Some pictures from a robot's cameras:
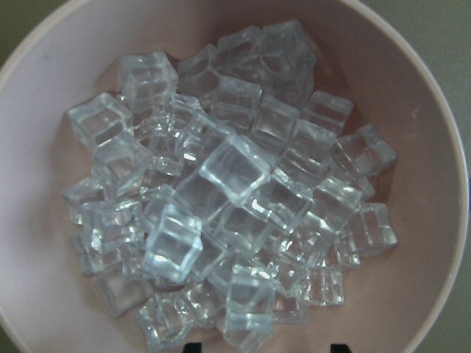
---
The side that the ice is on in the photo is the left.
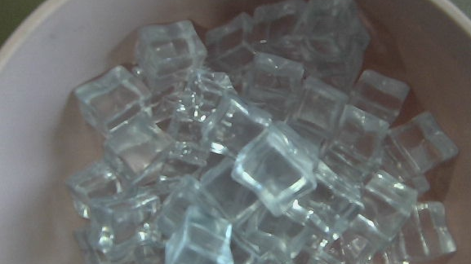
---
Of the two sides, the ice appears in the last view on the left.
